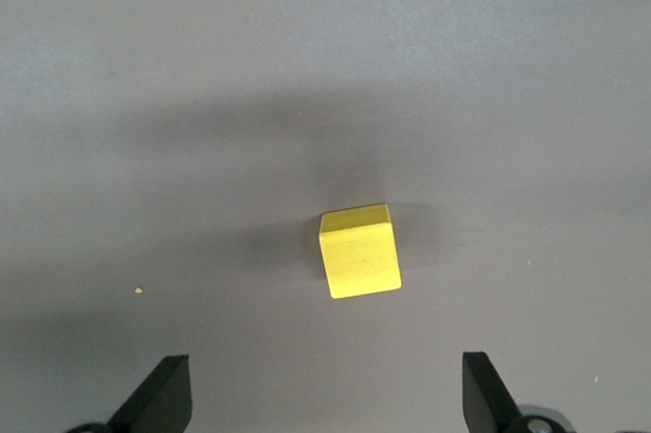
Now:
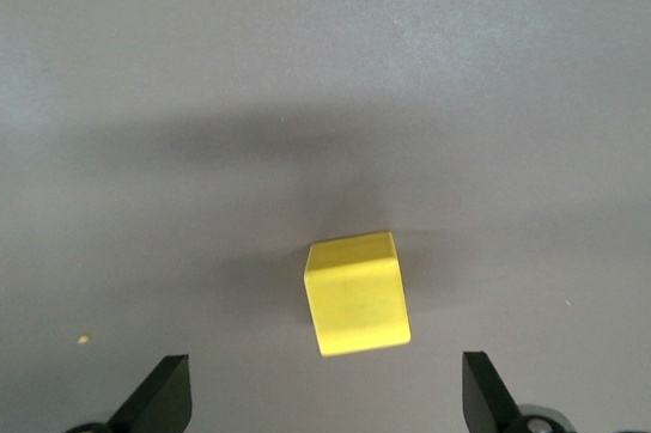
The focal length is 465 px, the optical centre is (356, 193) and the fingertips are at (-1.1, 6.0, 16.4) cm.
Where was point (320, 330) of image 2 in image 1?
[331, 278]
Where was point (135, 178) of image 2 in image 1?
[180, 158]
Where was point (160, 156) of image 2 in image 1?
[200, 138]
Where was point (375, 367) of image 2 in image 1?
[373, 307]
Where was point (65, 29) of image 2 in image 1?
[127, 39]
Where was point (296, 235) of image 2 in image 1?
[310, 206]
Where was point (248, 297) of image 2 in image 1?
[272, 255]
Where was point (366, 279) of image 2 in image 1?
[367, 239]
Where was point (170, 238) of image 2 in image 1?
[209, 208]
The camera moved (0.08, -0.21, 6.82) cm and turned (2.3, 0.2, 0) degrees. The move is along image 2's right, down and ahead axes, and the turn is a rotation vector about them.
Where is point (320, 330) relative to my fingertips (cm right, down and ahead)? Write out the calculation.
Same point in image 1: (331, 278)
Lens distortion: small
With the camera's turn undone = (331, 278) rotated by (-2.3, -0.2, 0) degrees = (329, 297)
Shift in y = 297 - 330 = -33 px
Pixels from centre = 297 - 193 = 104 px
Depth = (focal length × move down - pixels from centre × move ahead) / shift = (465 × (-0.21) - 104 × 6.82) / (-33) = (-97.65 - 709.28) / (-33) = -806.93 / (-33) = 24.5 cm
Right of the camera = (x - centre x) × depth / focal length = (320 - 356) × 24.5 / 465 = -1.9 cm
Down from the camera = (y - centre y) × depth / focal length = (330 - 193) × 24.5 / 465 = 7.2 cm
From the fingertips = (right, down, depth) - fingertips = (-1.9, 7.2, 24.5) - (-1.1, 6.0, 16.4) = (-0.8, 1.2, 8.1) cm
Would the fingertips close on that exact spot? no
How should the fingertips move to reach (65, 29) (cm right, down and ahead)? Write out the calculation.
Same point in image 1: (127, 39)
Lens distortion: small
With the camera's turn undone = (127, 39) rotated by (-2.3, -0.2, 0) degrees = (128, 59)
Shift in x = 128 - 65 = 63 px
Pixels from centre = 128 - 356 = -228 px
Depth = (focal length × move right - pixels from centre × move ahead) / shift = (465 × 0.08 - (-228) × 6.82) / 63 = (37.2 - (-1554.96)) / 63 = 1592.16 / 63 = 25.3 cm
Right of the camera ≈ -16.1 cm
Down from the camera ≈ -9.0 cm
From the fingertips = (right, down, depth) - fingertips = (-16.1, -9.0, 25.3) - (-1.1, 6.0, 16.4) = (-15.0, -15.0, 8.9) cm
Would the fingertips close on that exact spot? no
